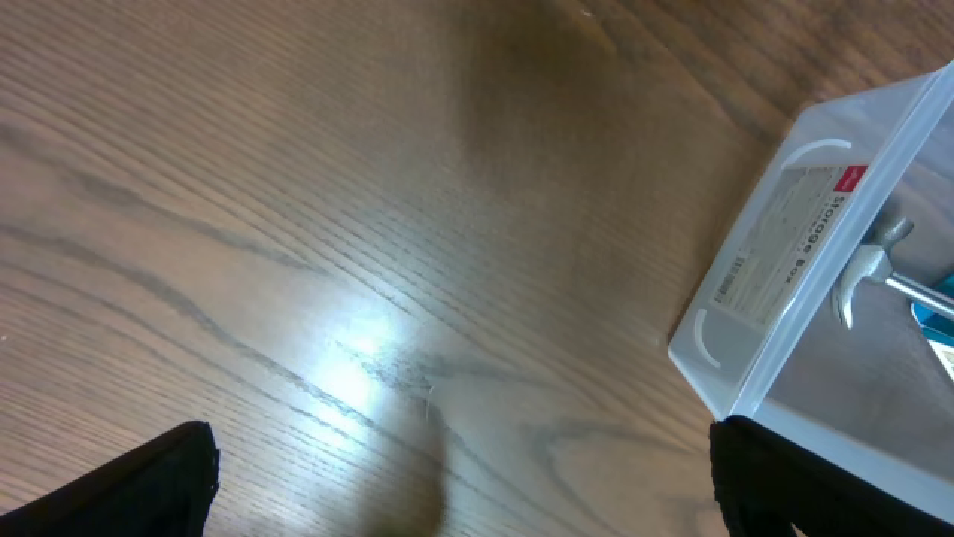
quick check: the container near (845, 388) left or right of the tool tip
right
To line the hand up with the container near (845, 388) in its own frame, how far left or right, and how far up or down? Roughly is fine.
right 230 millimeters; down 127 millimeters
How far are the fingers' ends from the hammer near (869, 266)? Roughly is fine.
approx. 282 millimeters
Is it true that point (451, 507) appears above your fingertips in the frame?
no
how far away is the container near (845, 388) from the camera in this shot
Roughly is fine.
approx. 301 millimeters
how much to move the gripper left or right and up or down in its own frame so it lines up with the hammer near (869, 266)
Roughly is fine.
right 219 millimeters; down 44 millimeters
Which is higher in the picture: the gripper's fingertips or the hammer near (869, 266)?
the hammer near (869, 266)
